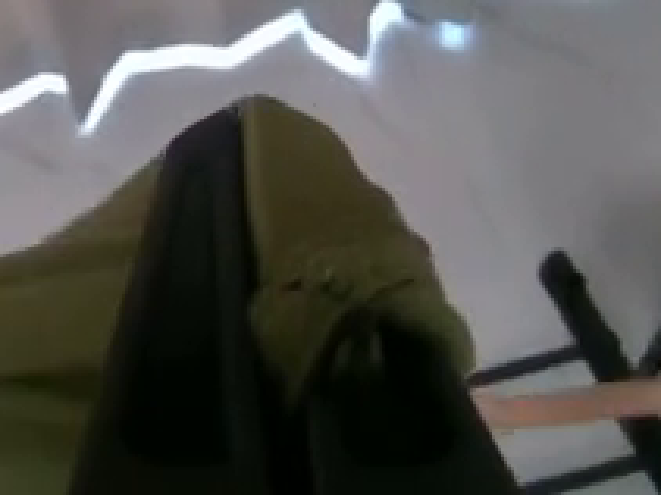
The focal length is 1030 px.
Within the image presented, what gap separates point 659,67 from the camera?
1571 mm

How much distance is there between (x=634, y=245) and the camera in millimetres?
1413

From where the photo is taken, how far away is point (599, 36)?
1.60 m

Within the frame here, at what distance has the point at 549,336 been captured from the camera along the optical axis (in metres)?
1.34

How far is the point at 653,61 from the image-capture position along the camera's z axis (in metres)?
1.58

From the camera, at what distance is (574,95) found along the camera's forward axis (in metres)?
1.54

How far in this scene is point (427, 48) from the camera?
1.58 meters

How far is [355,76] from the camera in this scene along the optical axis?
1.55 meters

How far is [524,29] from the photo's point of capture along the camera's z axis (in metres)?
1.60
